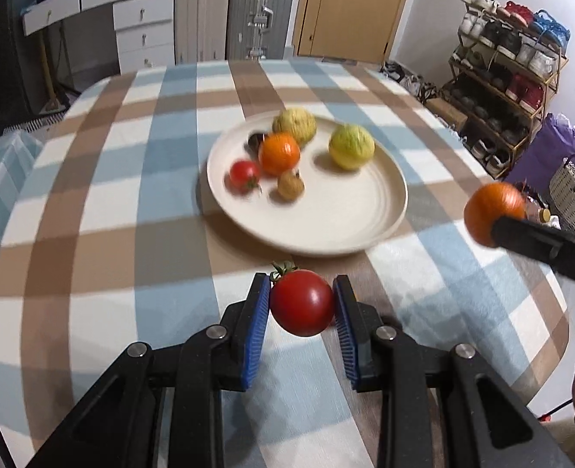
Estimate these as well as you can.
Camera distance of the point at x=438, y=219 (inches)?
Approximately 11.1 inches
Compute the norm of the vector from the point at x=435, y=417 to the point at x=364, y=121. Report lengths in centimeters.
Approximately 40.6 centimeters
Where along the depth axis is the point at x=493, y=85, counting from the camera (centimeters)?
Approximately 100.4 centimeters
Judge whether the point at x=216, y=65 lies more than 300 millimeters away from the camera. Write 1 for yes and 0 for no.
1
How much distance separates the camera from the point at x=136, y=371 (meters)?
Approximately 0.059 meters
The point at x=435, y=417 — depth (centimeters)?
Approximately 13.5 centimeters
